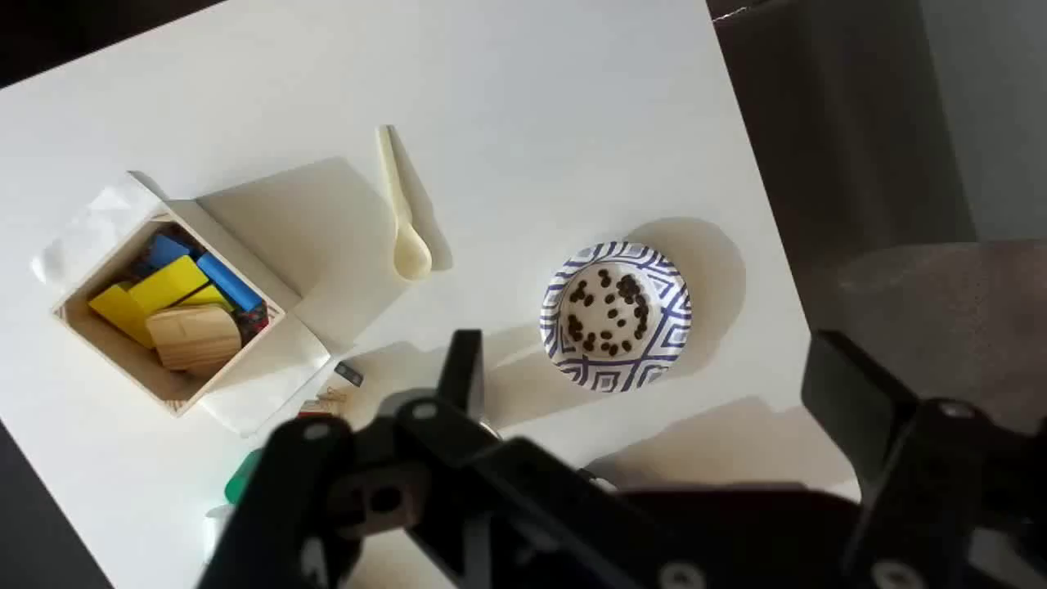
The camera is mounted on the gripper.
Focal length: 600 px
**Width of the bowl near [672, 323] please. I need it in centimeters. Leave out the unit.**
15.1

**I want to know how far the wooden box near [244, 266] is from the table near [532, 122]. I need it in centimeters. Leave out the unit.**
29.1

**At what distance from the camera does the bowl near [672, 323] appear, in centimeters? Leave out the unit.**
60.0

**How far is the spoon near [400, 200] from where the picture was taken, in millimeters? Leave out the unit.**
564

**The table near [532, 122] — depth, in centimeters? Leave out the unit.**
57.2

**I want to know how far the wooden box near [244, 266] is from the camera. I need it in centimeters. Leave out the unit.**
52.3

